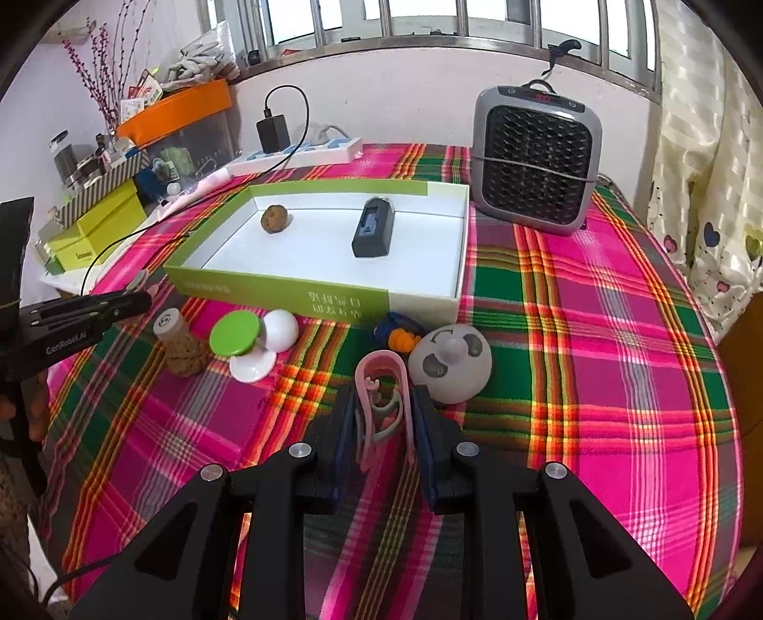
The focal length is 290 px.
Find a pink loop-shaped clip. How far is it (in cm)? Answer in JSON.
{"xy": [377, 365], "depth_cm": 12.3}
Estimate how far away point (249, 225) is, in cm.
29.1
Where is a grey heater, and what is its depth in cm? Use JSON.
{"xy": [536, 149], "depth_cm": 18.7}
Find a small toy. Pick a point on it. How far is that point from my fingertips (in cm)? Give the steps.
Where the fingertips would meet: at (382, 400), depth ≈ 12.9 cm
Small toy: at (451, 360), depth ≈ 13.9 cm
Ahead = object depth − fingertip depth = 13.9 − 12.9 = 1.0 cm
Right of the fingertips ≈ 3.4 cm
Down from the fingertips ≈ -1.6 cm
Straight-line distance = √(ahead² + right² + down²) = √(1.0² + 3.4² + (-1.6)²) = 3.9 cm
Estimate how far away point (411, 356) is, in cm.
14.8
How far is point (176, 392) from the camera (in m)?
0.160
